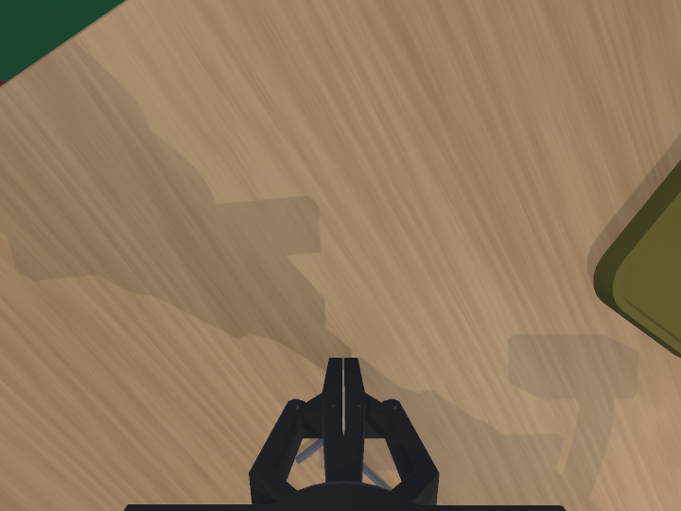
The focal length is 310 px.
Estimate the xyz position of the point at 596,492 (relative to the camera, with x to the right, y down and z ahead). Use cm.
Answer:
(17.5, 16.2, 21.3)

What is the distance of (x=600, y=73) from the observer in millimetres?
151

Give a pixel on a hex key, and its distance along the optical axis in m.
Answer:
[320,444], 0.182 m

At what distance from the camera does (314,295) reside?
16.5 centimetres

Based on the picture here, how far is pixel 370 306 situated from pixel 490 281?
67 mm

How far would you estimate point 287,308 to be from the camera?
165mm

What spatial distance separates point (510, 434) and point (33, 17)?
664 millimetres

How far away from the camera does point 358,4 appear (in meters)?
0.136

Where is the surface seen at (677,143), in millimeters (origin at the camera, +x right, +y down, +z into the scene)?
(174, -58, 162)

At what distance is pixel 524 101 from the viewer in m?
0.151

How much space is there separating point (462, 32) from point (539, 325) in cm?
15.8

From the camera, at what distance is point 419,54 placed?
142 millimetres

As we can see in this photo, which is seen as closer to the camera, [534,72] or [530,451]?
[534,72]

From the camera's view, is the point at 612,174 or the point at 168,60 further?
the point at 612,174

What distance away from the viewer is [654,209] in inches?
6.37

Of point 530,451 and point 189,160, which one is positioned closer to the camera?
point 189,160

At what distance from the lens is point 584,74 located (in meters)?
0.150

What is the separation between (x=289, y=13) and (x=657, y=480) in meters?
0.362
